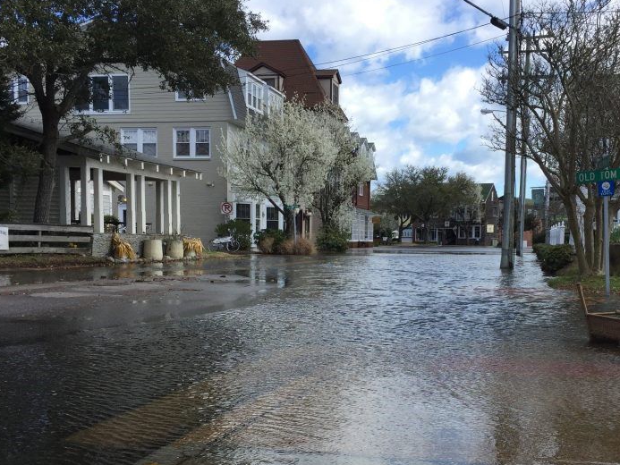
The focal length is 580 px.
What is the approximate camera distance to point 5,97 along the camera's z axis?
68.9 ft

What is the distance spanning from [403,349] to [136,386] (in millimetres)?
3012

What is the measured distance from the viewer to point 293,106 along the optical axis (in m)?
32.0

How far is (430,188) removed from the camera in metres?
67.5

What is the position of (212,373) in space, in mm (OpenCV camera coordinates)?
(-941, 1377, 5770)

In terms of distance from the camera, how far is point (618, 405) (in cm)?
453

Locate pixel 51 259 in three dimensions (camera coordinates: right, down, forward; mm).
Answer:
(-7854, 843, 18609)

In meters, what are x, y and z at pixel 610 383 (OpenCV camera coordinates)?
(2.81, 1.41, 5.17)

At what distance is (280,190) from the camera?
29914 mm

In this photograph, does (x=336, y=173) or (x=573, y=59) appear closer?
(x=573, y=59)

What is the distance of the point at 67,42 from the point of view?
51.9 ft

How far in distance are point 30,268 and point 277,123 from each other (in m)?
15.9

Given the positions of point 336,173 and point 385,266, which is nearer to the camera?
point 385,266

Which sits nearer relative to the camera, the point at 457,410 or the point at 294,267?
the point at 457,410

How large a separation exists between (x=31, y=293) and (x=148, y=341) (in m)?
5.58

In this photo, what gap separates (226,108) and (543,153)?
2020 cm

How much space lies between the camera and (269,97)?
1409 inches

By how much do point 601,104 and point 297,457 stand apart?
36.4 ft

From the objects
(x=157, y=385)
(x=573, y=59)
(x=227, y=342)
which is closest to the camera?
(x=157, y=385)

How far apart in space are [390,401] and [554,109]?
11339mm

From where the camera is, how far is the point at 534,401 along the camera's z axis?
4.67 meters

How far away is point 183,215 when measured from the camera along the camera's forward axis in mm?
33058

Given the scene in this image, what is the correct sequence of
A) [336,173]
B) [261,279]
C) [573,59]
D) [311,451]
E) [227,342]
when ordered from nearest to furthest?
[311,451] → [227,342] → [573,59] → [261,279] → [336,173]
